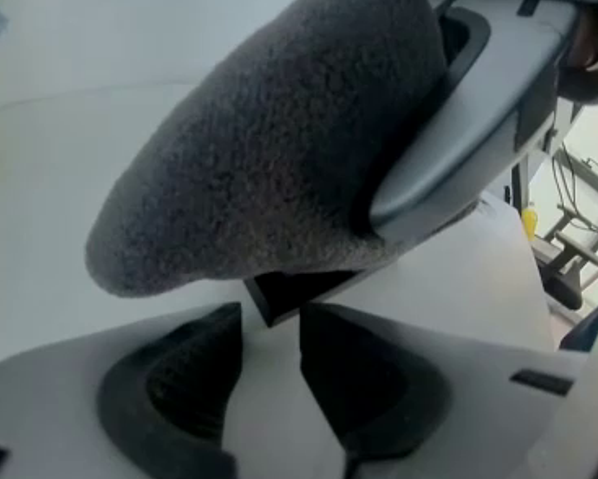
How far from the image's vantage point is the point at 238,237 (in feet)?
0.233

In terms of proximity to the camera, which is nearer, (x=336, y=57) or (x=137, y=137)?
(x=336, y=57)

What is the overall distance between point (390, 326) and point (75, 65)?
43.7 cm

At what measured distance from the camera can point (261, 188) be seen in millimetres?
65

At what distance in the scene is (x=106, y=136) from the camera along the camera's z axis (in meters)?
0.179

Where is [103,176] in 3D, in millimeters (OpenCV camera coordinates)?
(-145, -41, 145)

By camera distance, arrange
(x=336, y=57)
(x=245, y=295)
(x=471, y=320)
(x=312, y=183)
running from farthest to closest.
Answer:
(x=471, y=320) > (x=245, y=295) > (x=312, y=183) > (x=336, y=57)

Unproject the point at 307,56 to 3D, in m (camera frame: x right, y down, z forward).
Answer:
(0.003, -0.044, 0.050)

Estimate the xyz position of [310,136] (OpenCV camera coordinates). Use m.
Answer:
(0.004, -0.028, 0.063)

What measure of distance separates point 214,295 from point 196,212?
0.230 feet

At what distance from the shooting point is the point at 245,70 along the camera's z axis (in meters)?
0.049

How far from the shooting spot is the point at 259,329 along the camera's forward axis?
0.381 feet

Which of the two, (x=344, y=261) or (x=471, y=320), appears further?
(x=471, y=320)

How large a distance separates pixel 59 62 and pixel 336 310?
422 millimetres

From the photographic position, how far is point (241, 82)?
0.050 meters

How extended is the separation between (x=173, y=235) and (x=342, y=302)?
105mm

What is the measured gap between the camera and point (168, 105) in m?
0.265

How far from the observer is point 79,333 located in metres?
0.082

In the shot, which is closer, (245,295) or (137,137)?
(245,295)

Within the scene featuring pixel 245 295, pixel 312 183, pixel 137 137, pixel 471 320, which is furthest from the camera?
pixel 137 137

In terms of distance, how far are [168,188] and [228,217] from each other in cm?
1.8

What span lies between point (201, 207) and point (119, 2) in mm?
400

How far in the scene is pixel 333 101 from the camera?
0.060 meters
